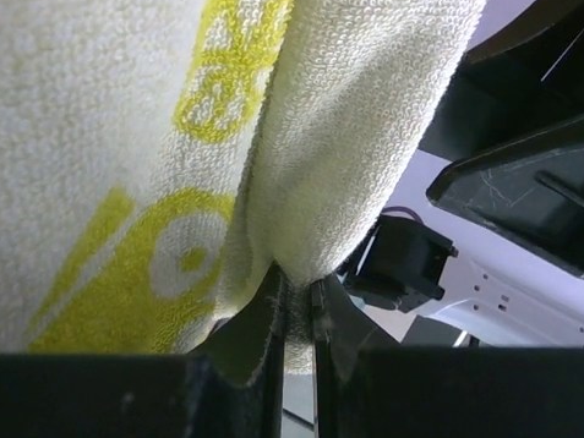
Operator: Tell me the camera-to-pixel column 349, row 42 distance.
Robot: roughly 97 mm
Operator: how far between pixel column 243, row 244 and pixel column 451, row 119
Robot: roughly 115 mm
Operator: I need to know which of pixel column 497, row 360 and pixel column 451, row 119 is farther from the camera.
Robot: pixel column 451, row 119
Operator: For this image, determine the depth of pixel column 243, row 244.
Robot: roughly 138 mm
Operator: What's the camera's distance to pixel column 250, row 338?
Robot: roughly 85 mm
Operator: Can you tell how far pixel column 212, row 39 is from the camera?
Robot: roughly 83 mm
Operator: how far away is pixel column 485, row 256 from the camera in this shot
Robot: roughly 700 mm
